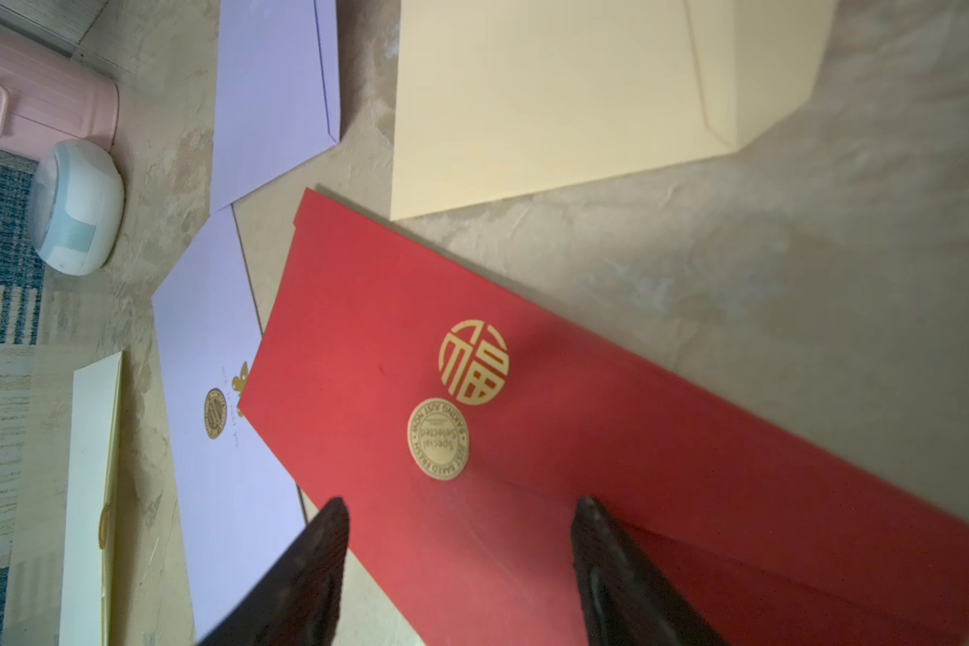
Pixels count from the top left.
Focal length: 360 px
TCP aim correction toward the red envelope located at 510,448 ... right: 0.014 metres; up: 0.006 metres
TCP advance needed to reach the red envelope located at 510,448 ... 0.020 metres
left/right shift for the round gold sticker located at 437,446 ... left: 0.009 metres
